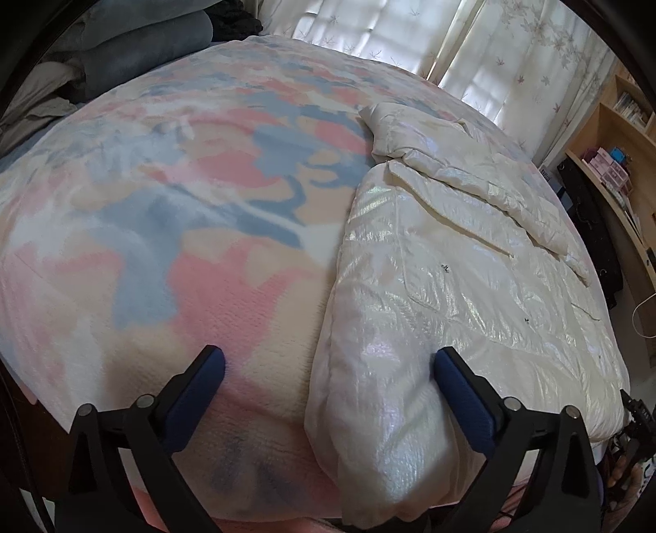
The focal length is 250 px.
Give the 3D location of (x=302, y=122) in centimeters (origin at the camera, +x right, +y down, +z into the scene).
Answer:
(-3.5, -22.4, 31.2)

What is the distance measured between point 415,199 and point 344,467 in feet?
0.700

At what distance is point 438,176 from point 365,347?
25.1 centimetres

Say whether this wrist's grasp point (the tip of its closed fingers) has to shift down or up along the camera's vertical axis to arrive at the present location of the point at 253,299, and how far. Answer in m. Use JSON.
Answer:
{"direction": "up", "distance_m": 0.024}

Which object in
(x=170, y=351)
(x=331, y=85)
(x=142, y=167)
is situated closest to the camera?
(x=170, y=351)

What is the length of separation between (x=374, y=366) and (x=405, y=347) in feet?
0.062

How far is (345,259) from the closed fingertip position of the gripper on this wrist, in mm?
48

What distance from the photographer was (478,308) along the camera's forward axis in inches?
5.70

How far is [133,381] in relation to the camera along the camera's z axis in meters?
0.085

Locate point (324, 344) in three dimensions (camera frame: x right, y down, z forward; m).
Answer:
(-0.001, 0.029, 0.109)

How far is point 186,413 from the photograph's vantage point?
67 mm

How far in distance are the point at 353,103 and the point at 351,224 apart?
0.420 metres

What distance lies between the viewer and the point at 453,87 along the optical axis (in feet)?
3.269

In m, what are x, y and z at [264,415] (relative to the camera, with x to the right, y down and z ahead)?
(-0.028, 0.063, 0.101)

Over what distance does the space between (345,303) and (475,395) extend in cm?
6.7

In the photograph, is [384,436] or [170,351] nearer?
[384,436]

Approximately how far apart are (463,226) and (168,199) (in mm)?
267

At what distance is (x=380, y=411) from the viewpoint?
75 millimetres

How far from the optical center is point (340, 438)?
7.2 centimetres

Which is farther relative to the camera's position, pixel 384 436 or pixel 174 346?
pixel 174 346

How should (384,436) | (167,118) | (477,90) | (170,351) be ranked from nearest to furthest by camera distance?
1. (384,436)
2. (170,351)
3. (167,118)
4. (477,90)

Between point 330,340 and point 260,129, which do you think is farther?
point 260,129

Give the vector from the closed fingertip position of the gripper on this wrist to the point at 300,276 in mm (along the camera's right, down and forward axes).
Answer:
(-16, -36, 25)

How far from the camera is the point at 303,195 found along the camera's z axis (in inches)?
8.48

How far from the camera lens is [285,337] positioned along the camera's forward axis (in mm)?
127

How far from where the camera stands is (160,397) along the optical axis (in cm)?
6.4

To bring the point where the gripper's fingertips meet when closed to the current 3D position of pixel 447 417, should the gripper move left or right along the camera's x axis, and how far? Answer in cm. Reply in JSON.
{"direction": "right", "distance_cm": 4.8}
